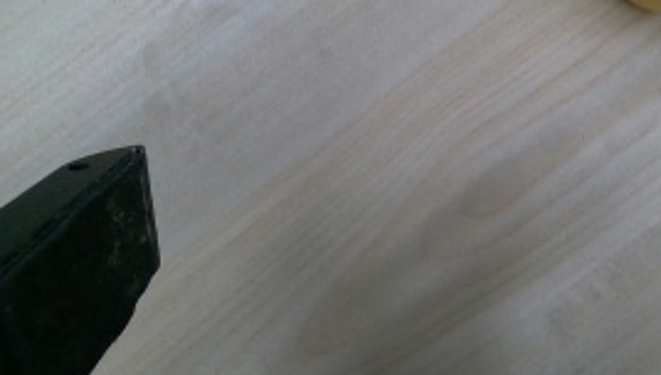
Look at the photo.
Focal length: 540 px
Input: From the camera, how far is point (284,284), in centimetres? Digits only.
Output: 12.9
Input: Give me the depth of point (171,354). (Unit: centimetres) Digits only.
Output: 13.2
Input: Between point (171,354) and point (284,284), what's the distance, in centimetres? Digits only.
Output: 3.2
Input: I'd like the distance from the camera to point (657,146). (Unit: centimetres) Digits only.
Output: 12.0
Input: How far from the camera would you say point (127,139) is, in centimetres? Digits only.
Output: 13.1
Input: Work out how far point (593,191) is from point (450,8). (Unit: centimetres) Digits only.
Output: 5.5
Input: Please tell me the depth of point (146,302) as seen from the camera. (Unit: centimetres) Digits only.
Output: 13.3
